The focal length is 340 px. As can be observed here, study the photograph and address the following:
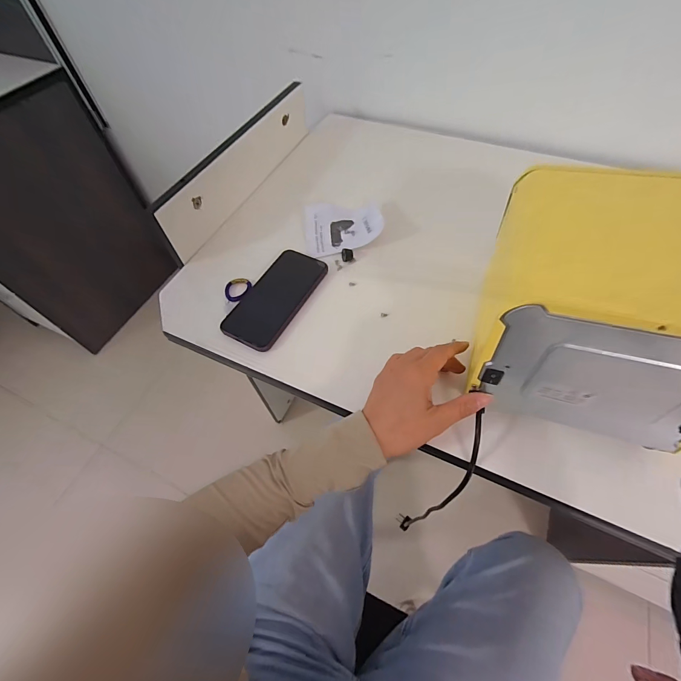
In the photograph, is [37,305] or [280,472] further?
[37,305]

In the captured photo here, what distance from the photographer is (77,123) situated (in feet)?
3.195

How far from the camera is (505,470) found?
339mm

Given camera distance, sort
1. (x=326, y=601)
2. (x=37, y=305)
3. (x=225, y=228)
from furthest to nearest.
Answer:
1. (x=37, y=305)
2. (x=225, y=228)
3. (x=326, y=601)

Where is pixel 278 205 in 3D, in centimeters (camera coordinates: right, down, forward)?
(-10.4, -22.6, 57.2)

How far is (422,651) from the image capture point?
46.4 cm

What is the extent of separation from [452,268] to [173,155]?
1.402 meters

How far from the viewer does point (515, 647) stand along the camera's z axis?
0.442 meters

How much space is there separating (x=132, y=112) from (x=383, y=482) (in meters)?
1.470

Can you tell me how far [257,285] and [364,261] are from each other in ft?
0.521

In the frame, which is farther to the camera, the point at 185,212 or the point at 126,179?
the point at 126,179

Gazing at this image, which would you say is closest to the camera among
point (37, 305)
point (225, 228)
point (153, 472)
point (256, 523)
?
point (256, 523)

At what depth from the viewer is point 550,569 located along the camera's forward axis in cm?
50.0

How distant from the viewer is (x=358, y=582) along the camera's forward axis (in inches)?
20.04

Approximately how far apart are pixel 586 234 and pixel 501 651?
0.519m

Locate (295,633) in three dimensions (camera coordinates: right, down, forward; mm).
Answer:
(-58, 377, 437)

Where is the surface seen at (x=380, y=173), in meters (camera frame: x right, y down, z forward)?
(0.072, -0.306, 0.622)

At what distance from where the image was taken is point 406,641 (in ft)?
1.561

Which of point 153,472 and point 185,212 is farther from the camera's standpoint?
point 153,472

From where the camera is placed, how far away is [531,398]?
0.316 m

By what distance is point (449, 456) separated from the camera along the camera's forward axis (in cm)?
35.3

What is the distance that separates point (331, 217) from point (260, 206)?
12.9 cm

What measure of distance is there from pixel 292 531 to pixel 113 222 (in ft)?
4.382
